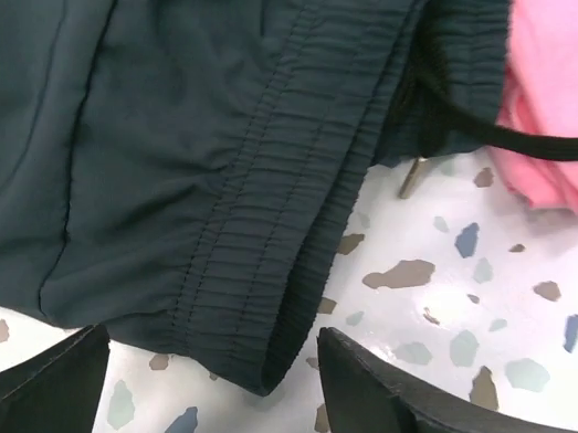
Prompt: Is the pink cloth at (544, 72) leftwards compared to the claw?
(A) Yes (B) No
Response: (B) No

Prompt: what's the forward distance to the pink cloth from the fingertips along the approach axis
(A) 9.0 cm (B) 5.9 cm
Response: (A) 9.0 cm

